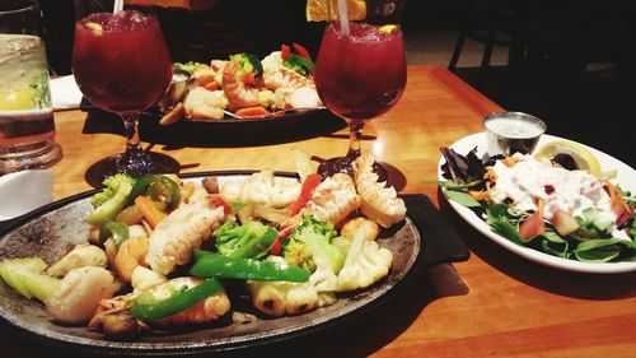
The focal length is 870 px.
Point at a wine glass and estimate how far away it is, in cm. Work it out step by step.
Pixel: (124, 82)
Edge pixels: (115, 14), (135, 175)
Span in the image = sqrt((135 - 115)^2 + (175 - 14)^2) = 162 px
True span: about 13.7 cm
Depth = focal length * true span / span in the image = 870 * 13.7 / 162 = 73.6 cm
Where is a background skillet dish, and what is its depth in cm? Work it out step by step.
Pixel: (220, 128)
Edge pixels: (85, 128), (342, 128)
Span in the image = 342 - 85 = 257 px
True span: about 25.5 cm
Depth = focal length * true span / span in the image = 870 * 25.5 / 257 = 86.3 cm
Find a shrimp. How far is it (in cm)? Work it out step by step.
Pixel: (182, 233)
Edge pixels: (150, 265), (214, 204)
Span in the image = sqrt((214 - 150)^2 + (265 - 204)^2) = 88 px
True span: about 5.8 cm
Depth = focal length * true span / span in the image = 870 * 5.8 / 88 = 57.3 cm
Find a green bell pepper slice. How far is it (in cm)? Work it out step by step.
Pixel: (244, 269)
Edge pixels: (192, 265), (309, 274)
Span in the image = sqrt((309 - 192)^2 + (274 - 265)^2) = 117 px
True span: about 7.5 cm
Depth = focal length * true span / span in the image = 870 * 7.5 / 117 = 55.8 cm
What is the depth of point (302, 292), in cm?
55.3
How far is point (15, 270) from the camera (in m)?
0.568
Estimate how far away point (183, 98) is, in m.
0.872
